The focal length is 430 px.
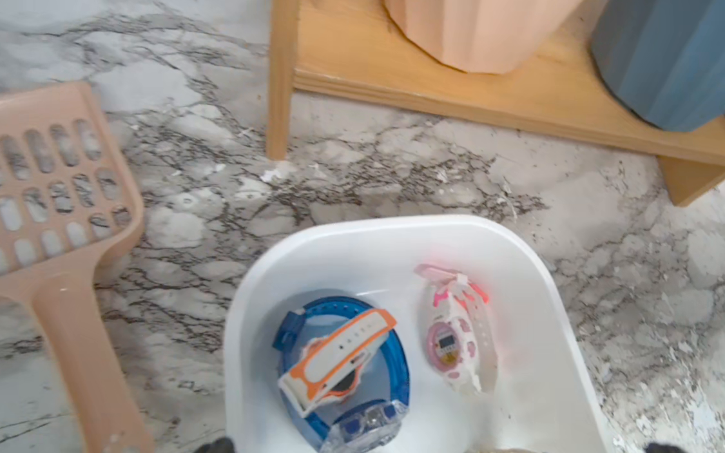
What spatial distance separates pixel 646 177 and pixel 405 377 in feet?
1.005

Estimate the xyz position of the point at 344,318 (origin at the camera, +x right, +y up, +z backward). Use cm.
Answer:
(-0.8, -4.7, -24.4)

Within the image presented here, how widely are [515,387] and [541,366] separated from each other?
2.9 cm

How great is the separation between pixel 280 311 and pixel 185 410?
61 mm

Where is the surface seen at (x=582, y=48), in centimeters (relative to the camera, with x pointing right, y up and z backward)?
(16.8, 12.7, -30.4)

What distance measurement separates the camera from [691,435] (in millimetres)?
269

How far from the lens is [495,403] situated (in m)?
0.253

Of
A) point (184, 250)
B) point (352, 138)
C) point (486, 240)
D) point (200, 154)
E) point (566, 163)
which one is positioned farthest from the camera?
point (566, 163)

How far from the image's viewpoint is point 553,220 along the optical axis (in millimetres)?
325

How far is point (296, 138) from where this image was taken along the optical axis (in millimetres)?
310

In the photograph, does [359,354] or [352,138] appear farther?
[352,138]

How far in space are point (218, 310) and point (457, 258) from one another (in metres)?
0.135

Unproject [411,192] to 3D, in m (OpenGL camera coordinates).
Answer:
(0.037, 0.022, -0.310)

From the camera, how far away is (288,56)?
225 mm

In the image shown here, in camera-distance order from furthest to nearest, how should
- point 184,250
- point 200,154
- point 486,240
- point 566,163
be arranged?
point 566,163 → point 200,154 → point 184,250 → point 486,240

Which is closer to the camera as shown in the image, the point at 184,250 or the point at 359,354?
the point at 359,354

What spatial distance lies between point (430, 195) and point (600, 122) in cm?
12.7

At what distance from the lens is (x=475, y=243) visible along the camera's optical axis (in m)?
0.240

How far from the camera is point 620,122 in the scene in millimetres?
279

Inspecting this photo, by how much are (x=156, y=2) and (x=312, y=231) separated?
0.756ft

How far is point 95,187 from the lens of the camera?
0.267 meters

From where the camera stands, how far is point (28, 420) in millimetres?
219

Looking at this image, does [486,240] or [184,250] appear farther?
[184,250]
